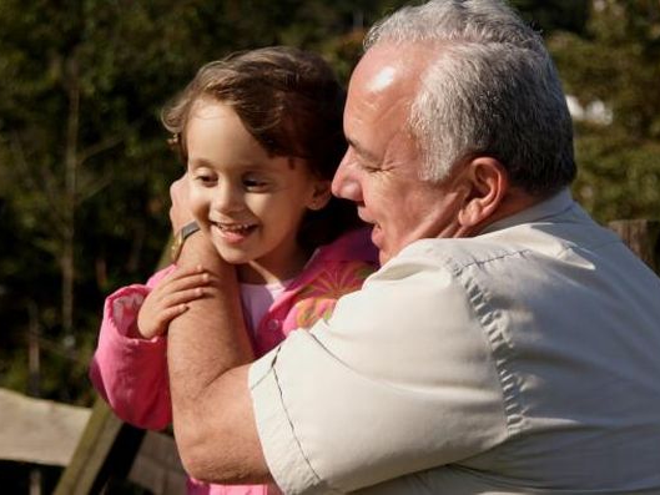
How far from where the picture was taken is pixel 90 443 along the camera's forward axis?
3.98m

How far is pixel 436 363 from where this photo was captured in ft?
7.39

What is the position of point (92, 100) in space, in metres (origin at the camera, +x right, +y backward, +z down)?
(-1.27, -7.46, -0.79)

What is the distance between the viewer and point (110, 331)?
2.87 m

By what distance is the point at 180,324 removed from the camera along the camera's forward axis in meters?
2.72

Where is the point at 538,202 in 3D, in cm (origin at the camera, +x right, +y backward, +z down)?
(38, -251, -8)

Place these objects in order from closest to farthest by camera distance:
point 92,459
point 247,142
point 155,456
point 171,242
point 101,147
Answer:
point 247,142 < point 171,242 < point 92,459 < point 155,456 < point 101,147

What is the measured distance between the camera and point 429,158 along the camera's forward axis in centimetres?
246

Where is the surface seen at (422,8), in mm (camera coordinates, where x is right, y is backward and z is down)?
(170, -2565, -442)

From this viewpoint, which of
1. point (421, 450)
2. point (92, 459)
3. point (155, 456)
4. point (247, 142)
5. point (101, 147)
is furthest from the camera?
point (101, 147)

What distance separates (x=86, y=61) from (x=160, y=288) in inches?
191

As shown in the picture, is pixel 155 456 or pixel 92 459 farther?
pixel 155 456

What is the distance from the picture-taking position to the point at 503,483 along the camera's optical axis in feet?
7.66

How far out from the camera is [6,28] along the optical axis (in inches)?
289

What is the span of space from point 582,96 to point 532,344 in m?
6.32

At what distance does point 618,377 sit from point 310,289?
76cm

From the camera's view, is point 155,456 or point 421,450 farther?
point 155,456

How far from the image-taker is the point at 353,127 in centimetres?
258

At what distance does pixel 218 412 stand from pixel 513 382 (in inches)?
20.9

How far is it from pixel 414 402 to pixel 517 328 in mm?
207

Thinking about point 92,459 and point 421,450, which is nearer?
point 421,450

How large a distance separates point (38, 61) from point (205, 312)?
5.06 meters

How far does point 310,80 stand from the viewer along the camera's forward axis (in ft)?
9.39
